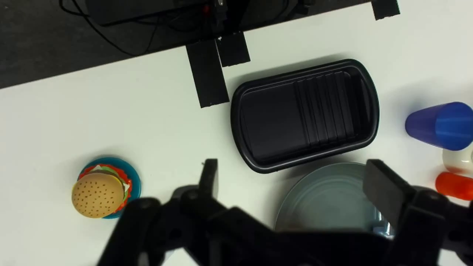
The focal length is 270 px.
The black pan located at (273, 125) wider than 400mm?
Options: No | Yes
Answer: No
To get the grey tray located at (325, 199) to the black pan located at (273, 125), which way does it have to go in the frame: down or up?
Options: down | up
Answer: up
With the wrist camera held in place, toward which side should the grey tray located at (325, 199) be moved to centre it horizontally in the image?
Options: left | right
Answer: left
